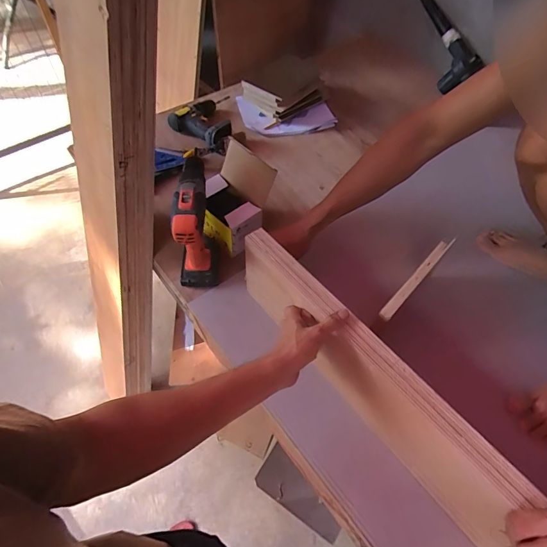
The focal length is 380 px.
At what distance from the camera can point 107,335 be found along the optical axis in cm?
104.8

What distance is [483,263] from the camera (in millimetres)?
831

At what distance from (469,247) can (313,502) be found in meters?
0.743

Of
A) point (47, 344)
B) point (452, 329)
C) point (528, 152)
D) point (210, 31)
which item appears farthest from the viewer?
point (47, 344)

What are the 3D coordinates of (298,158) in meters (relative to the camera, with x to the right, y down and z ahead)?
(0.070, -0.324, 1.042)

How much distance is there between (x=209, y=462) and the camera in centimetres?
135.8

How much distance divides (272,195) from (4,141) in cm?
220.0

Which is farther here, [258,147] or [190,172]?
[258,147]

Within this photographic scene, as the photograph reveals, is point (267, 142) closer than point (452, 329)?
No

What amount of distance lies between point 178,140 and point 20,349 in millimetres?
1217

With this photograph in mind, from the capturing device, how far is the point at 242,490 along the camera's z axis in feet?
4.360

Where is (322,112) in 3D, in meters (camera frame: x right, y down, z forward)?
(0.157, -0.515, 1.183)

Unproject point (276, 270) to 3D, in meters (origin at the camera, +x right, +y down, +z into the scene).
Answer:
(0.004, -0.006, 0.644)

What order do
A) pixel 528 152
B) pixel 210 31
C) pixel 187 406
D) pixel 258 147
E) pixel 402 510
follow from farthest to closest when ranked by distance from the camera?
pixel 210 31
pixel 258 147
pixel 402 510
pixel 528 152
pixel 187 406

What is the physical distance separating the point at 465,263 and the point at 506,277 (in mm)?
84

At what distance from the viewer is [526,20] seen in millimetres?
482

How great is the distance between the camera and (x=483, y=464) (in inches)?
18.51

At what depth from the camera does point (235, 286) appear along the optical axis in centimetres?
81.5

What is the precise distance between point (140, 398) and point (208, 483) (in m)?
1.077

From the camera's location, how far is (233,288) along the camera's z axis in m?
0.815

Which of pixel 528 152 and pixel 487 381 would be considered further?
pixel 487 381

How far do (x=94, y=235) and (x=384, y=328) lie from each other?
0.674 metres

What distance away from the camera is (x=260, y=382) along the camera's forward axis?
0.479 metres
